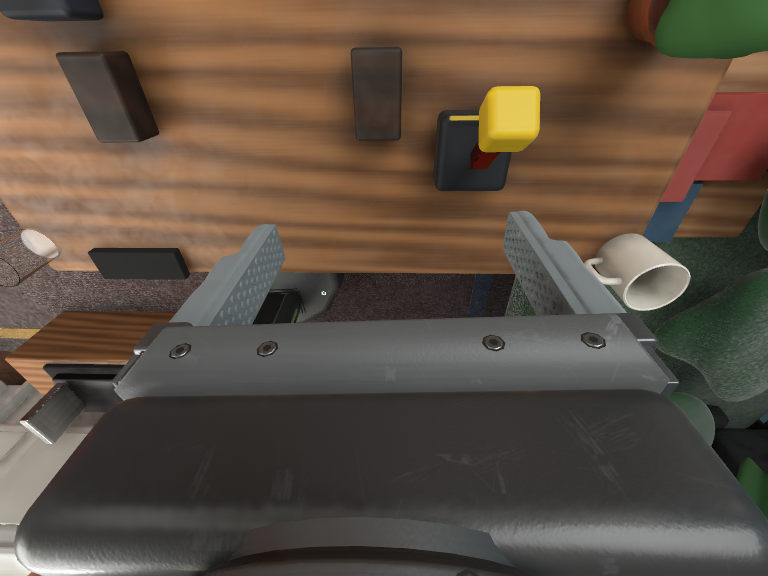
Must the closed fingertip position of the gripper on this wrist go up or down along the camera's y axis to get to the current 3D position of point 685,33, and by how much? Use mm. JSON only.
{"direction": "up", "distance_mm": 208}

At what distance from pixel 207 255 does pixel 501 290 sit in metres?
1.324

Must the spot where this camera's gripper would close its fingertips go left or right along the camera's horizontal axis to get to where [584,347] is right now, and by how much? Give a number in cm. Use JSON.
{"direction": "right", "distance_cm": 3.9}

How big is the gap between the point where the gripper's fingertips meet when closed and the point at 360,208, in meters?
0.395

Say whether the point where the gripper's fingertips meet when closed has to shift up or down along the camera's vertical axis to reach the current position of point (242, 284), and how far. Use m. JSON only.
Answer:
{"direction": "down", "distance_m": 0.024}

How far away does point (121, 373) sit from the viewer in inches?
3.36

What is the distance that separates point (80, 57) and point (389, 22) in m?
0.367

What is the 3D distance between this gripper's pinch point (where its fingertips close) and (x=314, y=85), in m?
0.381

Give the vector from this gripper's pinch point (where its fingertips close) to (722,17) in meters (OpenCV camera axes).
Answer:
(0.286, -0.205, 0.117)

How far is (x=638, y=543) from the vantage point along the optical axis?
42 mm

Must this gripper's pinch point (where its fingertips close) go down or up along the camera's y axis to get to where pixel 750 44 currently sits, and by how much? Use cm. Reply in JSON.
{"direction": "up", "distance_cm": 18.2}

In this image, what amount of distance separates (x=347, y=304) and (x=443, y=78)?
1.311 m

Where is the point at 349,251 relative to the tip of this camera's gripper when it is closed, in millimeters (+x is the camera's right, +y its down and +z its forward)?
(-66, -40, 428)

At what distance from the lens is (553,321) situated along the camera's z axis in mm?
75

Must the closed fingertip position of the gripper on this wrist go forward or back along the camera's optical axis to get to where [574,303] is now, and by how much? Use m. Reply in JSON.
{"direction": "back", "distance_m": 0.063}

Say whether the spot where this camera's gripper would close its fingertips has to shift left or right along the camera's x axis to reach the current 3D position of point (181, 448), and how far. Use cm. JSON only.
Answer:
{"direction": "left", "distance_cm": 3.8}

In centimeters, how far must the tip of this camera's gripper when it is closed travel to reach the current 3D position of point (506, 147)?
22.2

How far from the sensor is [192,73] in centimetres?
43.3

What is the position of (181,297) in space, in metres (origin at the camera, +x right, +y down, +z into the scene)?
(-1.032, 0.048, 1.666)

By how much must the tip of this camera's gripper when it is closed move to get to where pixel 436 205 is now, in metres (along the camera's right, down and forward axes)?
(0.082, -0.109, 0.371)
